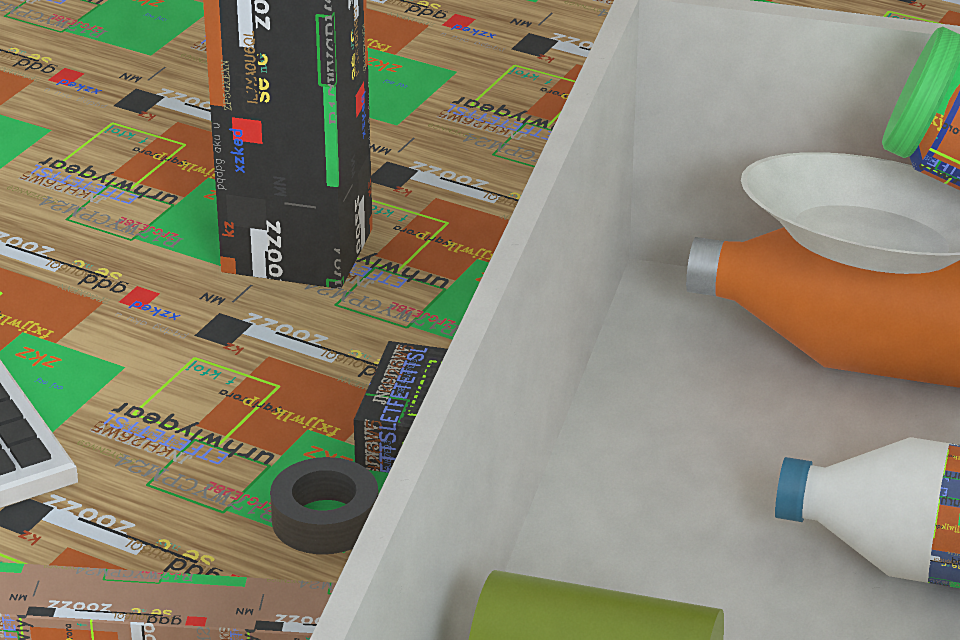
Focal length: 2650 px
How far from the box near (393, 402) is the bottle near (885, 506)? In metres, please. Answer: Roughly 0.26 m.
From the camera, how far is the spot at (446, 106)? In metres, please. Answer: Depth: 1.66 m.
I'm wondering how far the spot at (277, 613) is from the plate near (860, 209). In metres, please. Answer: About 0.39 m, straight-line.
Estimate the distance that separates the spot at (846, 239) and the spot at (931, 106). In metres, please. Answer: Straight line: 0.08 m.
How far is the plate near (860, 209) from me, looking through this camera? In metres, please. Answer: 1.38 m, roughly.
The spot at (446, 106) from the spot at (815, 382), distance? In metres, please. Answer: Estimated: 0.36 m.
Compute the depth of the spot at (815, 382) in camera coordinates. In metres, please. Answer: About 1.41 m.
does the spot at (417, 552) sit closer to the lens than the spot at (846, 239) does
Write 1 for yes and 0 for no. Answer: 1
